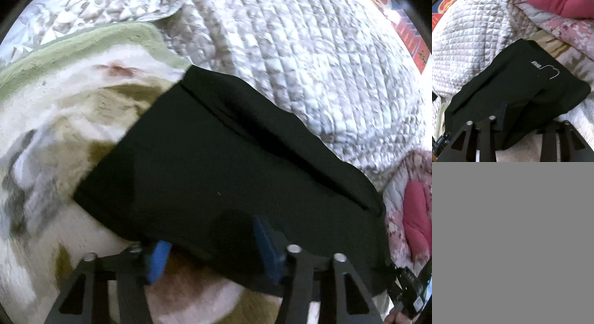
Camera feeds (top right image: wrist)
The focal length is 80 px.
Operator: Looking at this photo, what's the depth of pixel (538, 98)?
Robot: About 10.2cm
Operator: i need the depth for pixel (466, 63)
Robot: About 34.6cm
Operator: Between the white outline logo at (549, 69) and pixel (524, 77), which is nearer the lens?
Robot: The white outline logo at (549, 69)
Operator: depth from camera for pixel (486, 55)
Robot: About 34.9cm
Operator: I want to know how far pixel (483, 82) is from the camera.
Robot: About 23.9cm
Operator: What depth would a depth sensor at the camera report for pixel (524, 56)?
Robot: About 18.7cm
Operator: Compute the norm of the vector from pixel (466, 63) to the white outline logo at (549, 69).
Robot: About 38.9cm
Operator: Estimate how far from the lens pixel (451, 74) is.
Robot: About 36.9cm
